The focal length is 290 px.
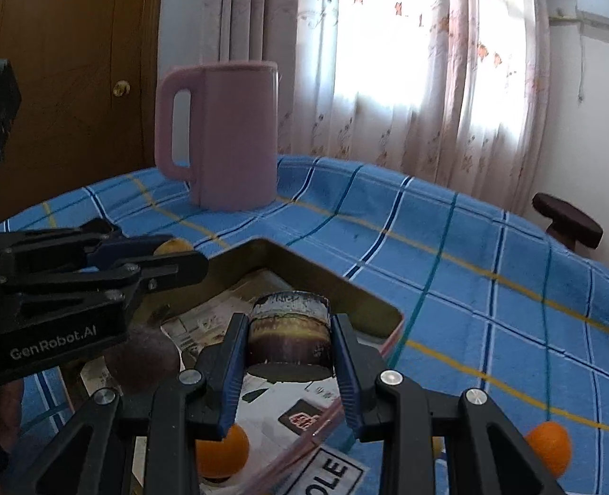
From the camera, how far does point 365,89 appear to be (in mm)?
1059

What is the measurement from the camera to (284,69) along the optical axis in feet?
2.86

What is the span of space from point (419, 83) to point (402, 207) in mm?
1078

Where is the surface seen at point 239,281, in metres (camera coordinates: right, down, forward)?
(-0.060, 0.031, 0.264)

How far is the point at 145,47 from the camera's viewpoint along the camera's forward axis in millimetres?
723

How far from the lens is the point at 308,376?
0.357 feet

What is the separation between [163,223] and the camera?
35.2 centimetres

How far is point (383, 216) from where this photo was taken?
0.39 metres

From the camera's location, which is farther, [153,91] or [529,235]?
[153,91]

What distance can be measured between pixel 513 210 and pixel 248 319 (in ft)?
7.90

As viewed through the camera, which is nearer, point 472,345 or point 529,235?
point 472,345

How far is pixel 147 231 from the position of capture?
33.2 centimetres

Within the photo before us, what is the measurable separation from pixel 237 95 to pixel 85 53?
84.0 cm

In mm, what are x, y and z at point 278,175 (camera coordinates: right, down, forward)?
(-44, -125, 491)

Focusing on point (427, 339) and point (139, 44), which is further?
point (139, 44)

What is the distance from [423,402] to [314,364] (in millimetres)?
42

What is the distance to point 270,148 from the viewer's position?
0.40 metres

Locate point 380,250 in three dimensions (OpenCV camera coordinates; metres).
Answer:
(0.092, 0.004, 0.341)

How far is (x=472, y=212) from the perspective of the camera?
343mm

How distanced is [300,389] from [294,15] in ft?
3.53

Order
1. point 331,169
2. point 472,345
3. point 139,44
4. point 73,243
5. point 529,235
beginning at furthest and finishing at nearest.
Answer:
1. point 139,44
2. point 331,169
3. point 529,235
4. point 472,345
5. point 73,243

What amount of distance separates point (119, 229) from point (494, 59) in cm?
193.4

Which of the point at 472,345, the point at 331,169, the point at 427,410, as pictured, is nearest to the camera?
the point at 427,410
